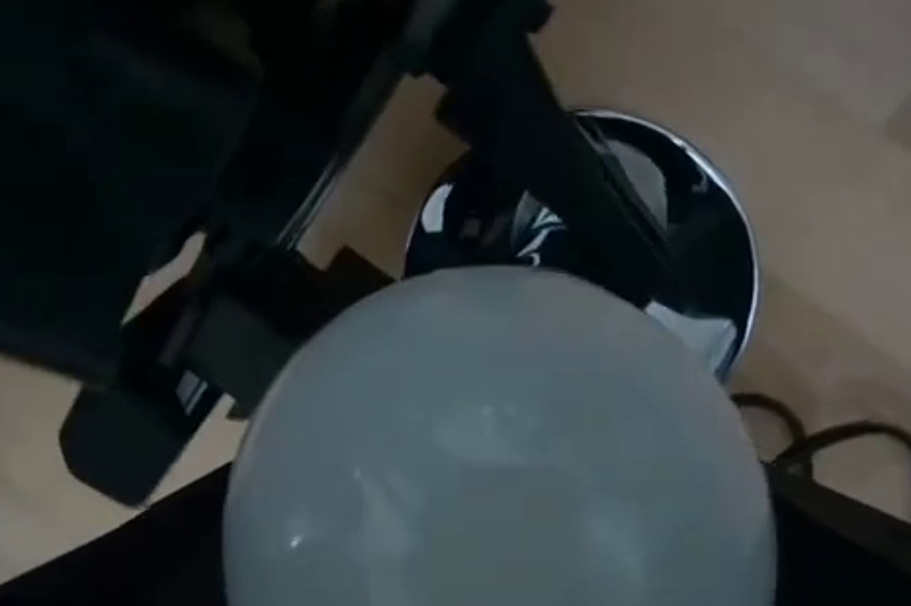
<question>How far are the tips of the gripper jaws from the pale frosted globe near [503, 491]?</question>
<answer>46 millimetres</answer>
